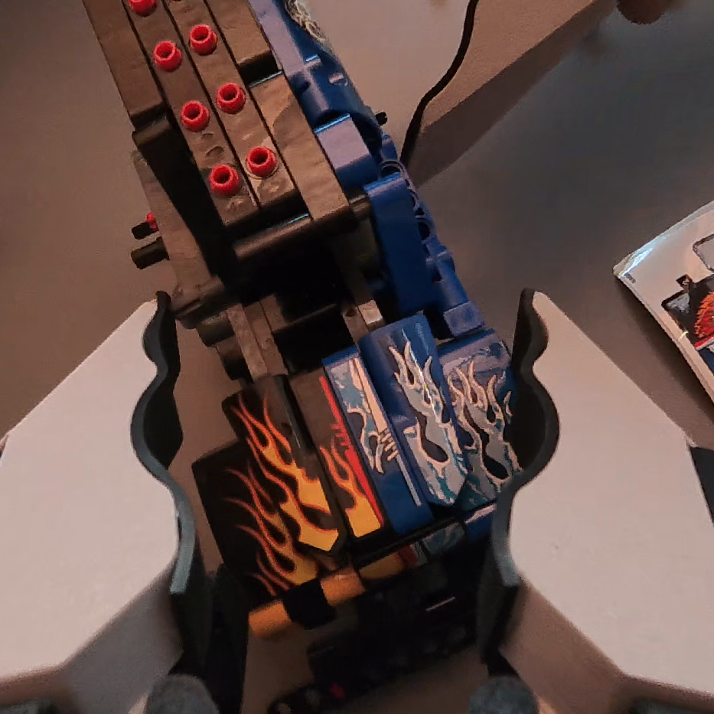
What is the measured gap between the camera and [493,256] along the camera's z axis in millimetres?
200

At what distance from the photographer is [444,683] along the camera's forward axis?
0.538 feet

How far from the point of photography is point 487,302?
0.195m

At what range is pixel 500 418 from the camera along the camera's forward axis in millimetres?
130

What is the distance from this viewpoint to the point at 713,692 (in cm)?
6.0

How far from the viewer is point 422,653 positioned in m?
0.155

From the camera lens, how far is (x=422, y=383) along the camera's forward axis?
125 mm

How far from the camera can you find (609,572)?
7.1cm

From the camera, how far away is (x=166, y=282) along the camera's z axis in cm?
21.5
